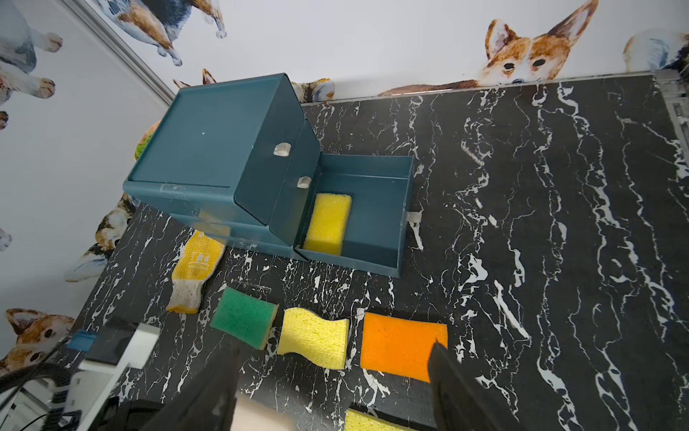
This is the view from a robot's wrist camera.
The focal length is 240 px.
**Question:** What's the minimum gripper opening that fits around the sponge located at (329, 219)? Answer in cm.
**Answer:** 7.0 centimeters

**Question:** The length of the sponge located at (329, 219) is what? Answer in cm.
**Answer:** 10.9 centimeters

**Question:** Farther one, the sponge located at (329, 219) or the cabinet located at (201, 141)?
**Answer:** The sponge

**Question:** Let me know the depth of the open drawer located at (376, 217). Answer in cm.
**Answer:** 44.7 centimeters

